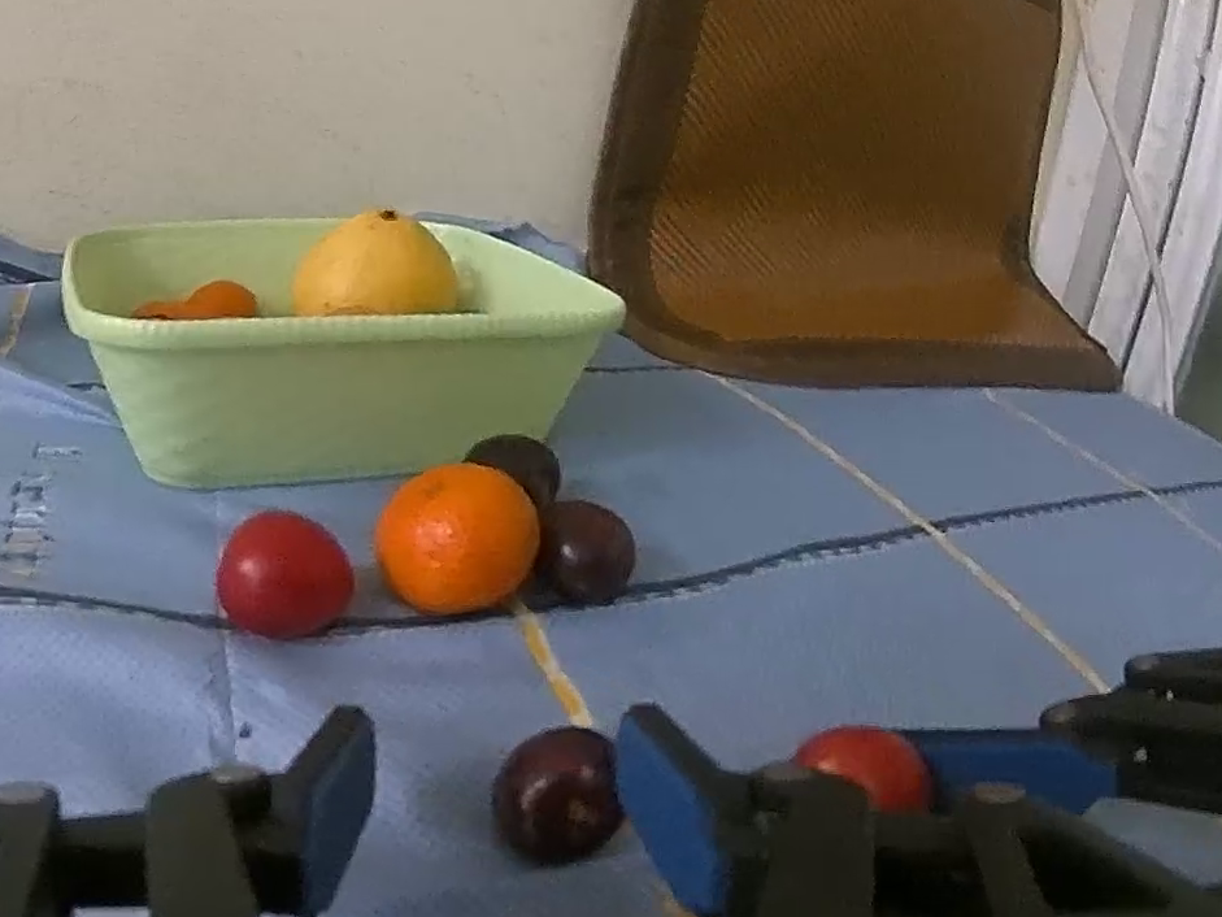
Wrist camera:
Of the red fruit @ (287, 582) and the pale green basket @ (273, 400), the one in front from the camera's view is the red fruit.
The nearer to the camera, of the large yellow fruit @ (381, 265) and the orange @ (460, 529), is the orange.
